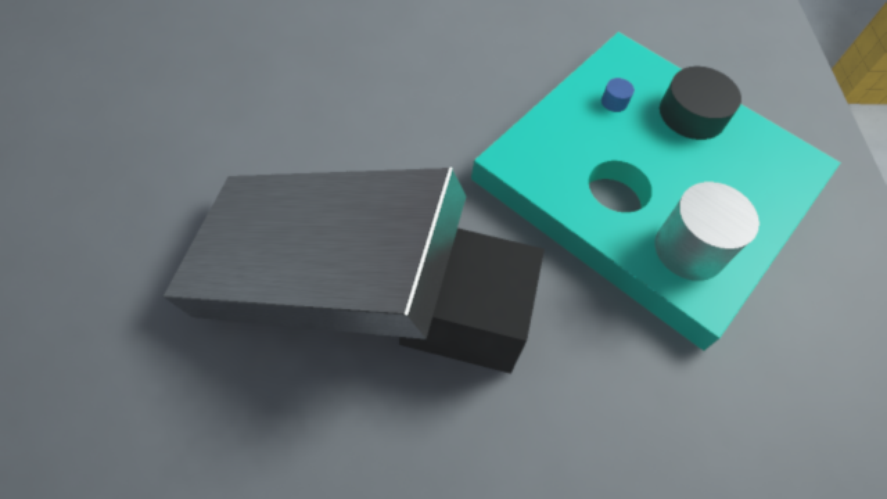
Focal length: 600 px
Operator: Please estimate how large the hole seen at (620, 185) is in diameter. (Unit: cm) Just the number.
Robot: 3.7
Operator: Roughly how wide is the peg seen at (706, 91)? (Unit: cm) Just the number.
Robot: 4.2
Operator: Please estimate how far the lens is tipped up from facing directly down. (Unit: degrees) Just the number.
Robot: 30
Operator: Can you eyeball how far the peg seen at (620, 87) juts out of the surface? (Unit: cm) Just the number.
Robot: 1.2
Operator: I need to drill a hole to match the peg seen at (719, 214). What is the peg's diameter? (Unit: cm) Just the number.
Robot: 3.9
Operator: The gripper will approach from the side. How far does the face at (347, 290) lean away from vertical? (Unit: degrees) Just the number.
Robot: 67
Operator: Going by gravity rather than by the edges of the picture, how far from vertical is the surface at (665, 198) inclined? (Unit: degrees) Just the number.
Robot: 90
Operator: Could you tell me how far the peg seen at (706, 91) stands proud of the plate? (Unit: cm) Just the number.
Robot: 2.0
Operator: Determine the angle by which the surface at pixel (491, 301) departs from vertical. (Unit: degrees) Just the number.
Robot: 90
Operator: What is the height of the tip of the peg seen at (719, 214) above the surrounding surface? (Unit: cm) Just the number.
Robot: 3.5
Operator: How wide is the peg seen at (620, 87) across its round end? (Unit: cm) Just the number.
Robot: 1.7
